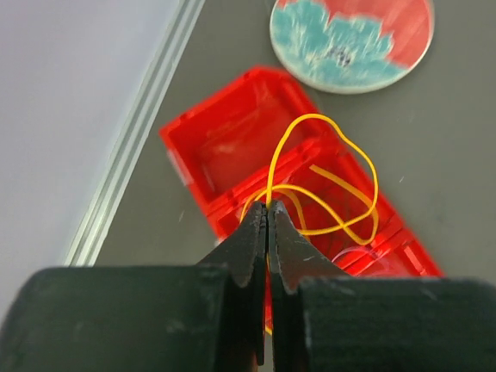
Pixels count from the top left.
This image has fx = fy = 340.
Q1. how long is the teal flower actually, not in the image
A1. Approximately 19 cm

